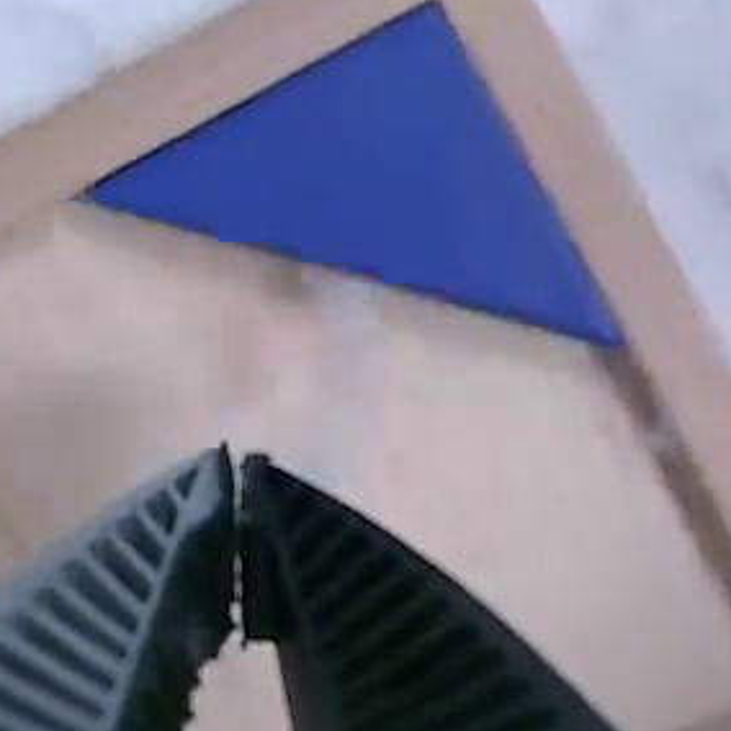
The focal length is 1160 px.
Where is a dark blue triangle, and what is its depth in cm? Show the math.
Pixel: (379, 168)
Endpoints: (353, 275), (428, 4)
Span in pixels = √((428 - 353)² + (275 - 4)²) = 281 px
True span ≈ 3.2 cm
Depth = focal length × true span / span in pixels = 1160 × 3.2 / 281 = 13.2 cm
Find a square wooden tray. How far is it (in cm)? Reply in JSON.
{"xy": [660, 312], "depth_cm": 13.9}
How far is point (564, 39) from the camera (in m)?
0.141
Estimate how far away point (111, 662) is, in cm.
9.5
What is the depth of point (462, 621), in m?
0.098
